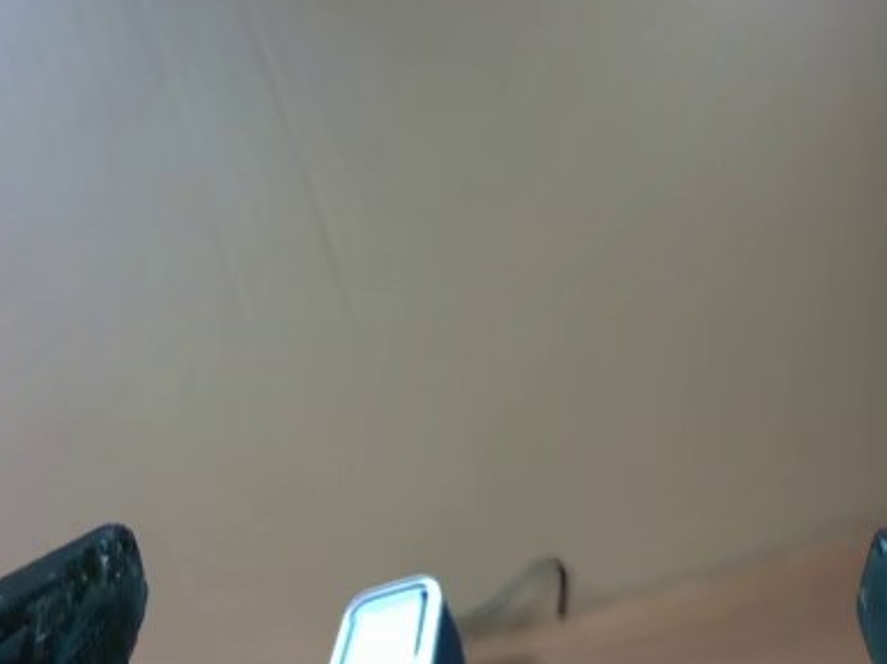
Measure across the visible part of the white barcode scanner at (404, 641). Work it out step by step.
Real span ≈ 9.8 cm
Edges: (336, 641), (460, 641)
Span in pixels = 460 - 336 = 124 px
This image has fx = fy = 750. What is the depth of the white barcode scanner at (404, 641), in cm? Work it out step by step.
Distance = focal length × real span / span in pixels = 750 × 9.8 / 124 = 59.3 cm
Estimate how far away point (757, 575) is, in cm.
60.2
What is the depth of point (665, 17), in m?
0.600
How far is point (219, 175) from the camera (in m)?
0.673
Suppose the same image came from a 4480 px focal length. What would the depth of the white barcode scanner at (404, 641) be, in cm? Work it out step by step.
Distance = focal length × real span / span in pixels = 4480 × 9.8 / 124 = 354.1 cm
